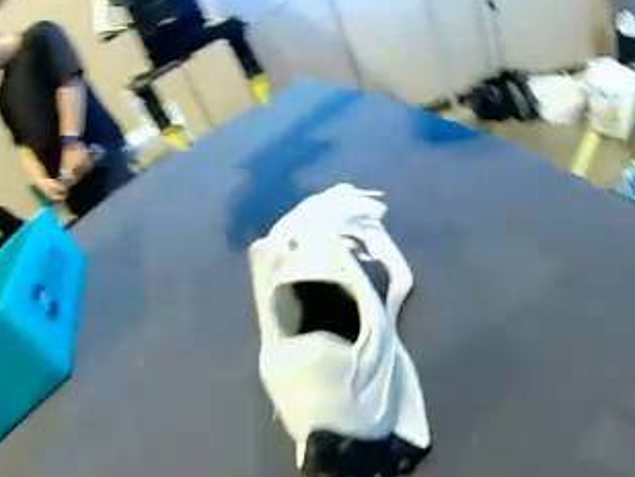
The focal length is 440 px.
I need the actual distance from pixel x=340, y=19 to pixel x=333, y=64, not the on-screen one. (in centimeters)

26

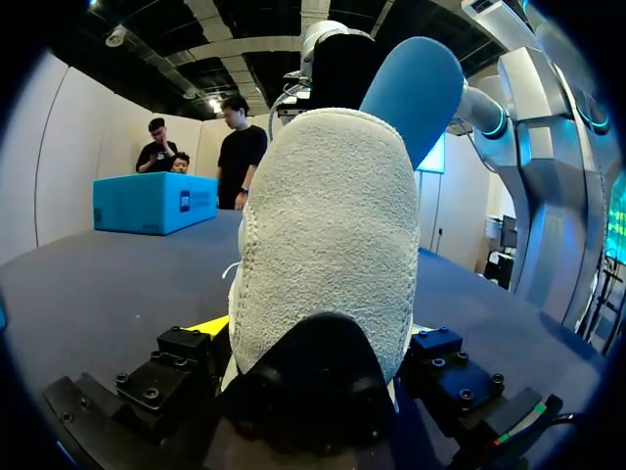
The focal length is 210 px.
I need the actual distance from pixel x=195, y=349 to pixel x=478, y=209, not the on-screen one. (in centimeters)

304

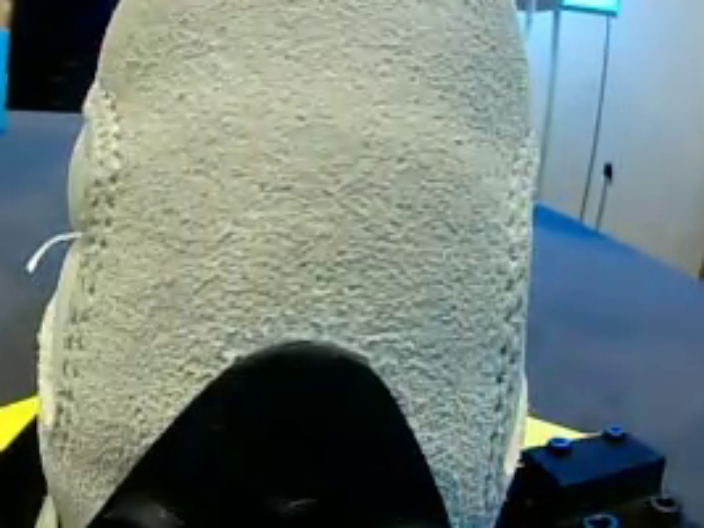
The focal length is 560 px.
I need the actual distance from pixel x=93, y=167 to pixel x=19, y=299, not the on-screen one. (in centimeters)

16

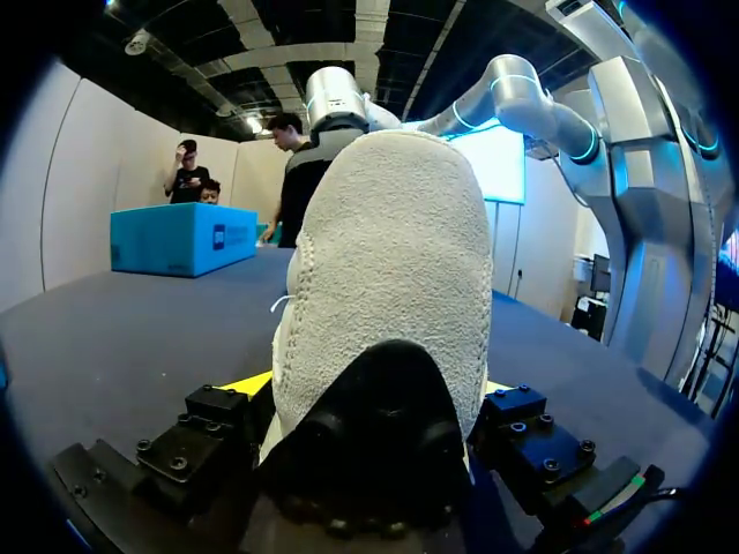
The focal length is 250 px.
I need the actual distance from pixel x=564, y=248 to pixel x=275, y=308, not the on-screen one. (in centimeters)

294

